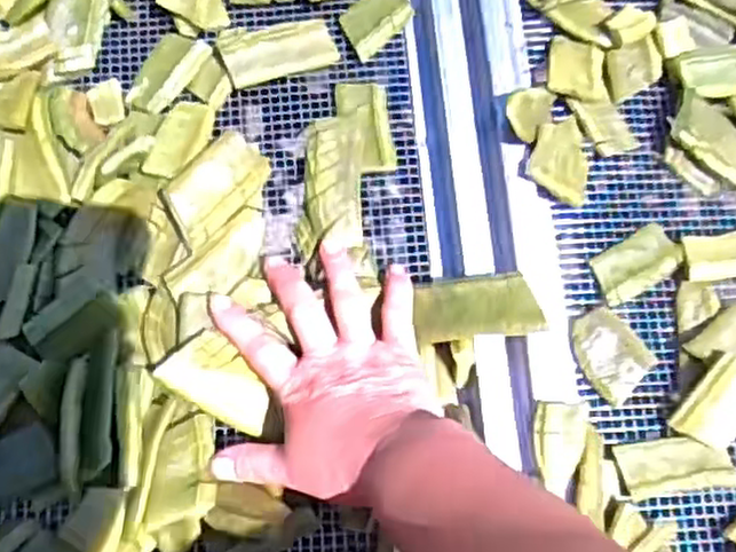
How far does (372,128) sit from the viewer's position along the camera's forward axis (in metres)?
0.481

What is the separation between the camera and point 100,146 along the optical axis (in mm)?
458

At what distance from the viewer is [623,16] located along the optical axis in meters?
0.493

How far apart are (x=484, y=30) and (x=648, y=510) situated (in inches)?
11.12

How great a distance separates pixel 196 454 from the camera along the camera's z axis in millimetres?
433

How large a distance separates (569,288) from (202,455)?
227 millimetres

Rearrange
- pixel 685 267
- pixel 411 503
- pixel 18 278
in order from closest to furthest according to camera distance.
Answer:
pixel 411 503 → pixel 18 278 → pixel 685 267

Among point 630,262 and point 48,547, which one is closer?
point 48,547

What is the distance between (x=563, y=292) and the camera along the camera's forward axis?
0.475 m

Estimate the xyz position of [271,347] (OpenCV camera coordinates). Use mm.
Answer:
(-51, 38, 433)

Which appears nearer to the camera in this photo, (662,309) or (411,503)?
(411,503)

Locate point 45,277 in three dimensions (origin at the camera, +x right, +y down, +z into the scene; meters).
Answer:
(-0.178, 0.001, 0.446)

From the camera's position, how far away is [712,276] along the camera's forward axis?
474 millimetres

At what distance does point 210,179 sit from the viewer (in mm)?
459

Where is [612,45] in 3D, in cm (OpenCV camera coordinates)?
(14.5, -13.7, 49.4)

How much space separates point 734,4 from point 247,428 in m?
0.381

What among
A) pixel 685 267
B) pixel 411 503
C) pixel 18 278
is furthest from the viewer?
pixel 685 267

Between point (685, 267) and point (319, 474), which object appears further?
point (685, 267)

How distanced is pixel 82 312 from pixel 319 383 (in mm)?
144

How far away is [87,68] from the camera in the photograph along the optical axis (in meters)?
0.485

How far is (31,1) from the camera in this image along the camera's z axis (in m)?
0.476

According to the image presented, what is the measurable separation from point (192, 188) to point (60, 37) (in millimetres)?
124

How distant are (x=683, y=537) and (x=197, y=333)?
0.281 meters
